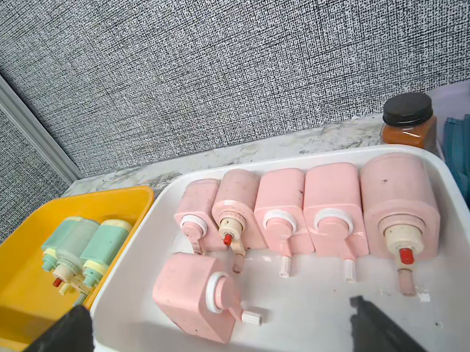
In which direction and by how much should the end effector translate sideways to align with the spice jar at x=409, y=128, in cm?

Approximately 19.5cm right.

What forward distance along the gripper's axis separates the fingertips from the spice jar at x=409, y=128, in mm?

It's 206mm.

